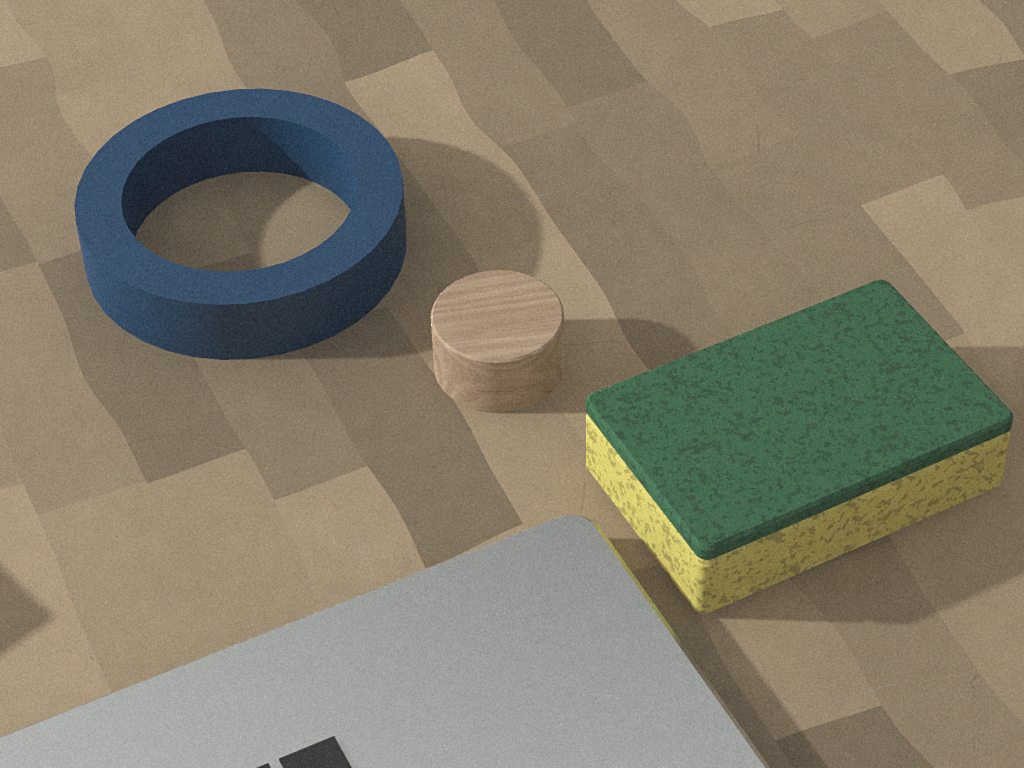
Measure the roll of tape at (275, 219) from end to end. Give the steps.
Real span ~ 10.3 cm
Endpoints: (81, 247), (403, 201)
Apparent span = sqrt((403 - 81)**2 + (247 - 201)**2) = 325 px
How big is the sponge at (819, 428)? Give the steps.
Real span ~ 11.0 cm
Endpoints: (623, 514), (966, 364)
Apparent span = sqrt((966 - 623)**2 + (514 - 364)**2) = 374 px
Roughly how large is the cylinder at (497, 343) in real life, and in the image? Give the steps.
Real span ~ 4.6 cm
Endpoints: (495, 270), (500, 411)
Apparent span = sqrt((500 - 495)**2 + (411 - 270)**2) = 141 px
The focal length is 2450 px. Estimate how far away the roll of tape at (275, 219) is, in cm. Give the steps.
Distance = focal length * real span / apparent span = 2450 * 10.3 / 325 = 77.6 cm
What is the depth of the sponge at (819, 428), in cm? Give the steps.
Distance = focal length * real span / apparent span = 2450 * 11.0 / 374 = 72.1 cm
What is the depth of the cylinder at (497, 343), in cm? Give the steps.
Distance = focal length * real span / apparent span = 2450 * 4.6 / 141 = 79.9 cm
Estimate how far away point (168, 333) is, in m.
0.769
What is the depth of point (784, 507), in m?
0.683
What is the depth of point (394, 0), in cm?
90.2
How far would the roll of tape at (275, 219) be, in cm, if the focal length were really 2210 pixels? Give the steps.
Distance = focal length * real span / apparent span = 2210 * 10.3 / 325 = 70.0 cm
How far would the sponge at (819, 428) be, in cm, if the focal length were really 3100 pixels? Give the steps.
Distance = focal length * real span / apparent span = 3100 * 11.0 / 374 = 91.2 cm
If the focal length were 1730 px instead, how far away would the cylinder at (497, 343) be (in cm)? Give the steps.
Distance = focal length * real span / apparent span = 1730 * 4.6 / 141 = 56.4 cm
